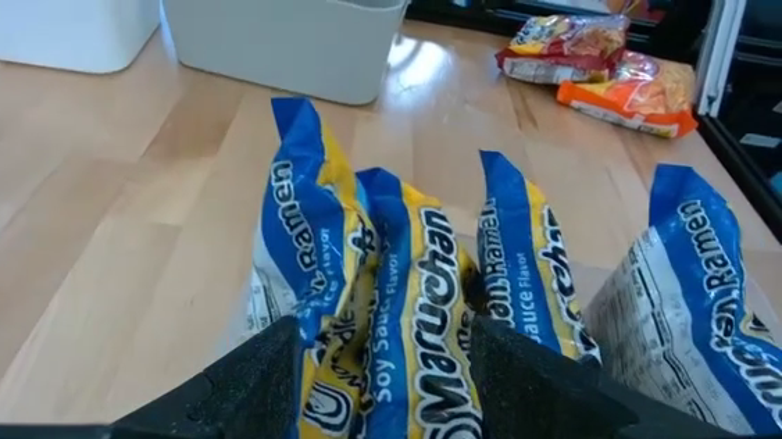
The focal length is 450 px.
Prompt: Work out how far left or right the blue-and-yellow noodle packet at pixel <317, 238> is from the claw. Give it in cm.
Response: 1.8 cm to the left.

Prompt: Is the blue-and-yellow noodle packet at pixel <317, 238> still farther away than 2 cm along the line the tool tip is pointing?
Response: Yes.

